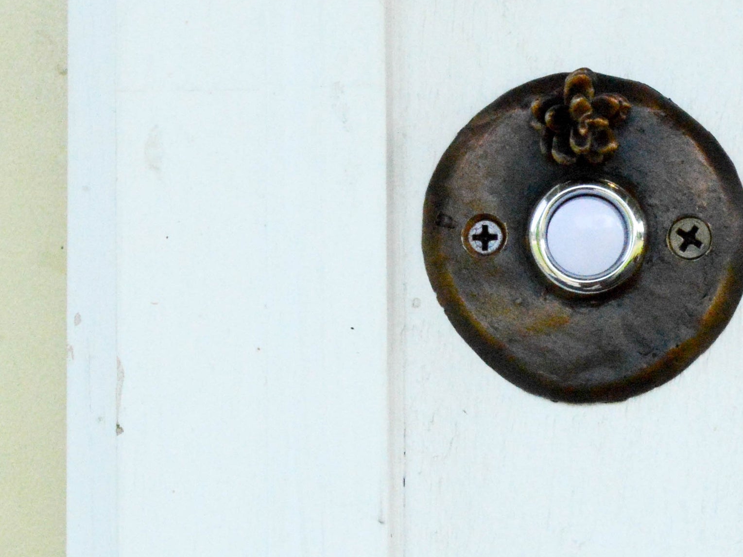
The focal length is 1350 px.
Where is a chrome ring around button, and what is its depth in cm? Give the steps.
Pixel: (617, 264)
Endpoints: (528, 235), (646, 235)
Size in the image = 646 - 528 = 118 px
Physical size ≈ 2.2 cm
Depth = focal length × physical size / size in the image = 1350 × 2.2 / 118 = 25.2 cm
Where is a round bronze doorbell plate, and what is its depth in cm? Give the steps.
Pixel: (544, 285)
Endpoints: (474, 117), (695, 358)
Size in the image = √((695 - 474)² + (358 - 117)²) = 327 px
Physical size ≈ 6.3 cm
Depth = focal length × physical size / size in the image = 1350 × 6.3 / 327 = 26.0 cm
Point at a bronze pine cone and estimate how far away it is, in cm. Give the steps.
Pixel: (578, 120)
Endpoints: (541, 142), (622, 96)
Size in the image = √((622 - 541)² + (142 - 96)²) = 93 px
Physical size ≈ 1.7 cm
Depth = focal length × physical size / size in the image = 1350 × 1.7 / 93 = 24.7 cm
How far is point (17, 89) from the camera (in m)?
0.288
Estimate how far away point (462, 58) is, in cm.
27.0
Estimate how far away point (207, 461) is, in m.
0.258
